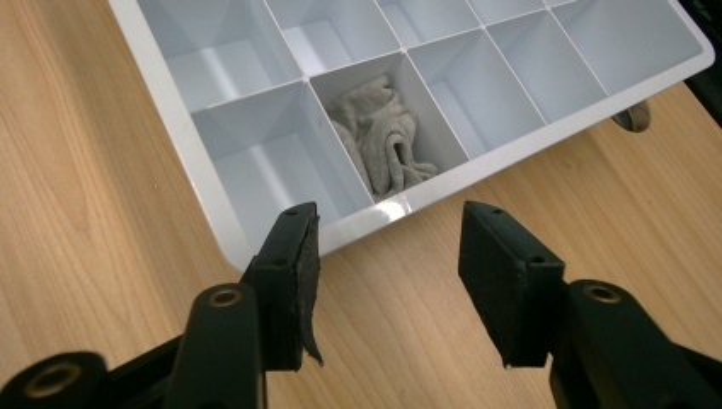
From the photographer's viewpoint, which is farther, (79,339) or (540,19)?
(540,19)

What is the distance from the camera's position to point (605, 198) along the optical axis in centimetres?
27.8

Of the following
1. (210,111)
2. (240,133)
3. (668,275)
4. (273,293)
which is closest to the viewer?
(273,293)

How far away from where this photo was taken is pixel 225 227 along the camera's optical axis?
4.92 inches

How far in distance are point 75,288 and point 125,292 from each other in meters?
0.022

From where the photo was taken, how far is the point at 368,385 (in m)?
0.197

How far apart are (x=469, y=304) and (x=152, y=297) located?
17.6 centimetres

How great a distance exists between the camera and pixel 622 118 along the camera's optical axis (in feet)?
1.017

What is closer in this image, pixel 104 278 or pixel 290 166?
pixel 104 278

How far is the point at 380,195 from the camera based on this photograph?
216 mm

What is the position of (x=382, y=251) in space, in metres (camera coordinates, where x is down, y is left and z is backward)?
(0.028, -0.013, -0.222)

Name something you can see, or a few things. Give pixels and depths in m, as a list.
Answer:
- cloth [380,138]: 0.210 m

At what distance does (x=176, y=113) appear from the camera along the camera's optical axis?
0.133 m

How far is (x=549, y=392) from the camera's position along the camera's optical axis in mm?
220

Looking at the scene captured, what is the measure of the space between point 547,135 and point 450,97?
104mm

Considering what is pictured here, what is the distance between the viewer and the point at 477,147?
25.9 centimetres

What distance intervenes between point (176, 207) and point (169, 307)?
53 millimetres

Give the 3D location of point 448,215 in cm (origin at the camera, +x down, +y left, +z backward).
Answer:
(0.7, -5.7, -24.0)
